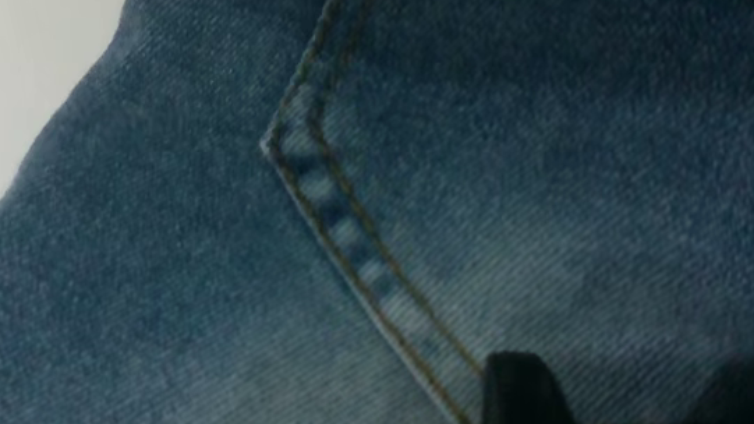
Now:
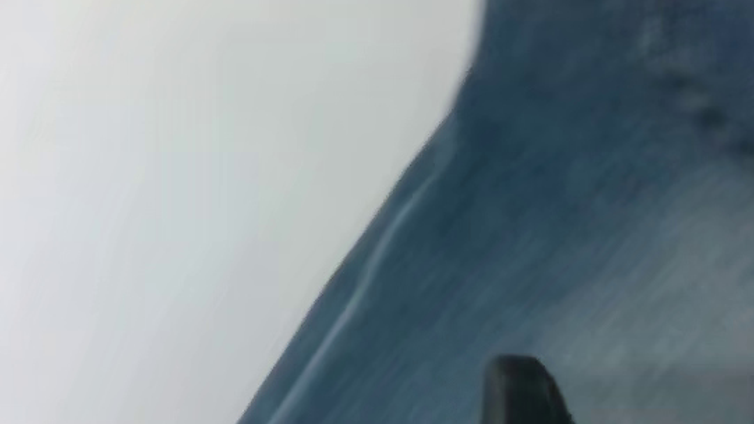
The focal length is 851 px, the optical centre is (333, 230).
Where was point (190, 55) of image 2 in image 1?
out of view
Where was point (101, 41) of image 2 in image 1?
out of view
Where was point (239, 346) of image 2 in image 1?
out of view
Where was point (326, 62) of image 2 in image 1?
out of view
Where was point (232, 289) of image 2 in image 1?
out of view
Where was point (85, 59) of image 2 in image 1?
out of view
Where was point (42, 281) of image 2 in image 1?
out of view
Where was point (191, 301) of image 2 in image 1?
out of view
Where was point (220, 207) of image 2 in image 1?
out of view
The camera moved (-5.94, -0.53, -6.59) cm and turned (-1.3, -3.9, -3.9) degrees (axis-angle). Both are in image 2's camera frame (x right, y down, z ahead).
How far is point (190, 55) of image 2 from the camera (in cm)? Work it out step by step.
Same point in image 1: out of view, so can't triangulate
Estimated depth ≈ 24.9 cm
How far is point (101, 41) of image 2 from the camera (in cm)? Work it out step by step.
Same point in image 1: out of view, so can't triangulate
Estimated depth ≈ 26.0 cm
